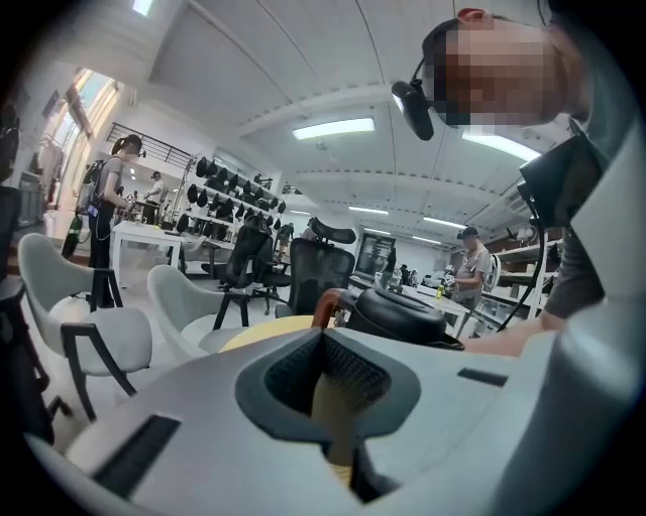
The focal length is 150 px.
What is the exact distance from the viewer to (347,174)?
10.869 ft

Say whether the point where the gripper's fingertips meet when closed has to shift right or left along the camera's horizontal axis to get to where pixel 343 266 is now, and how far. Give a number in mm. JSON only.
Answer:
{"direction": "right", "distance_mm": 169}

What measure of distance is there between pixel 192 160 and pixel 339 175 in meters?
2.997

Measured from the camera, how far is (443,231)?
13.374 ft

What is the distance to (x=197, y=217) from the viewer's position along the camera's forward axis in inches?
73.16

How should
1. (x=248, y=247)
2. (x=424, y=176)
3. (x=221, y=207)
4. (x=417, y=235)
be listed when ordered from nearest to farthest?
1. (x=248, y=247)
2. (x=221, y=207)
3. (x=424, y=176)
4. (x=417, y=235)

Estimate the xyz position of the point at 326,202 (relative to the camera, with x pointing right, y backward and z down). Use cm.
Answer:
(19.2, -483.1, -179.8)

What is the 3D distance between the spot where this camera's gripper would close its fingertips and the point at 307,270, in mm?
939

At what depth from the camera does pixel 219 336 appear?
623 mm

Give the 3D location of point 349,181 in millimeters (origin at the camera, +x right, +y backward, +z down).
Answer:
(717, -3521, -1856)

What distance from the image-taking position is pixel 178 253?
1.060 metres

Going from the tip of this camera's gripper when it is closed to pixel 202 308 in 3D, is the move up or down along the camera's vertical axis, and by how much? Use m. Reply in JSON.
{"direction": "down", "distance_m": 0.192}

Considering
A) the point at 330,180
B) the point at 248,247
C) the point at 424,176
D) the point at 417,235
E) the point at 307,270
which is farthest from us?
the point at 417,235

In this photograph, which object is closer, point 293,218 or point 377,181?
point 377,181

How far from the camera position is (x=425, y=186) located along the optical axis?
2.599 metres

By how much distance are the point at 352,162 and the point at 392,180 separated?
36.06 inches

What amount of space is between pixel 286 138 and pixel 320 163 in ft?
3.282

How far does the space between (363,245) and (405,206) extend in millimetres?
1886

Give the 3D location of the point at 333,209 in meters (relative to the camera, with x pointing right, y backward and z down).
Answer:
(0.428, -4.925, -1.588)

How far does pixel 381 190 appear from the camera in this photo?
12.178ft

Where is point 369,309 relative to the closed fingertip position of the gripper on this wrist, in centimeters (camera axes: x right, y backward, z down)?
(3.6, -1.9, -0.6)

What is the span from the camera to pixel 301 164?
3.421 meters

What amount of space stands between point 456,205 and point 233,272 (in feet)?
15.697

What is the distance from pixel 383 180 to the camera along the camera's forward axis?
2.972m

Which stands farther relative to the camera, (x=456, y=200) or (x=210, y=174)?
(x=456, y=200)

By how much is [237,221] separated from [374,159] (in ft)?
9.209

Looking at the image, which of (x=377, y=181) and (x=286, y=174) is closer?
(x=377, y=181)
